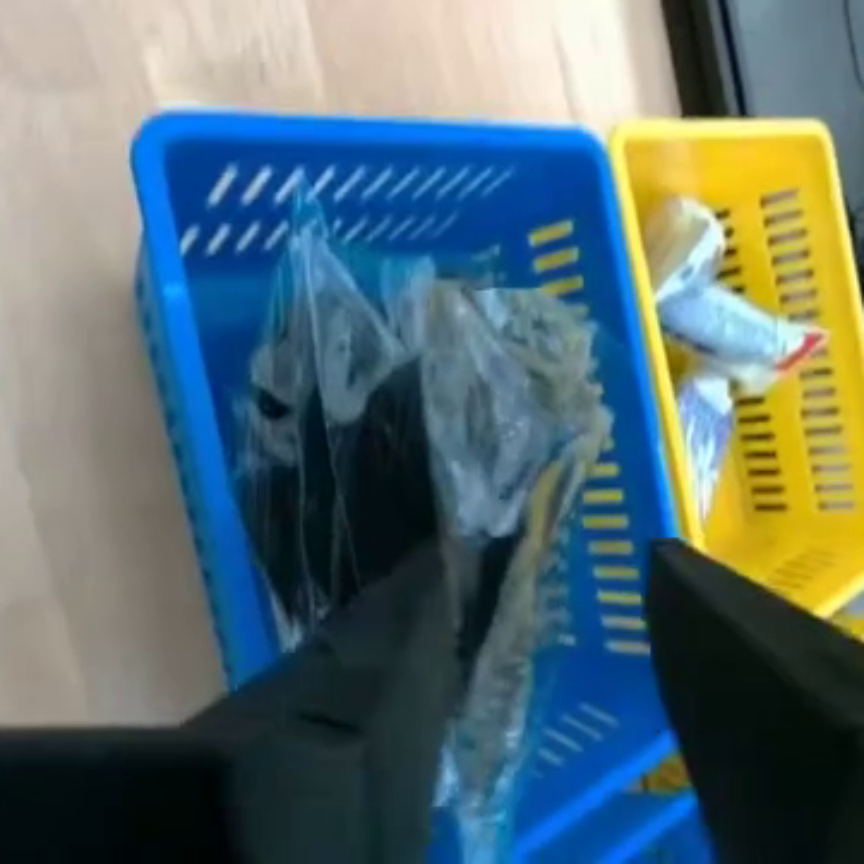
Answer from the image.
- Would turning the camera left swing it toward or away from the yellow bin at (800,529)?
[A] away from [B] toward
- A
- If something struck the yellow bin at (800,529) on its left as seen in the photo, would the yellow bin at (800,529) move toward the middle or the edge of the frame?
[A] the middle [B] the edge
- B
